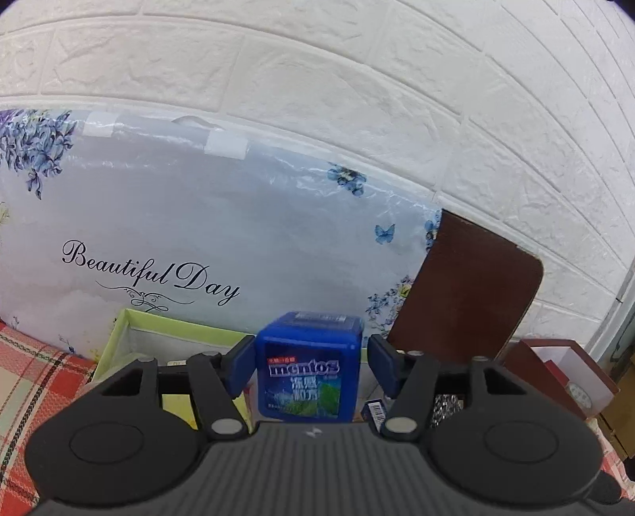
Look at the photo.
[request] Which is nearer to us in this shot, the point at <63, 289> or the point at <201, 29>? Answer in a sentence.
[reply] In the depth comparison of the point at <63, 289> and the point at <201, 29>, the closer one is the point at <201, 29>.
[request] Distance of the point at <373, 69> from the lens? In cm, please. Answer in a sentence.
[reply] From where the picture was taken, the point at <373, 69> is about 19.3 cm away.
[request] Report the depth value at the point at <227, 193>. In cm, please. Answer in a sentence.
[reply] From where the picture was taken, the point at <227, 193> is about 20.2 cm away.
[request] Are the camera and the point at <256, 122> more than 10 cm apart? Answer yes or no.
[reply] Yes
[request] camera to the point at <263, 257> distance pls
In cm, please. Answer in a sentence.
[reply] The point at <263, 257> has a depth from the camera of 23.0 cm.
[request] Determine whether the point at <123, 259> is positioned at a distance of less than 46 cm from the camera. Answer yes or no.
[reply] Yes
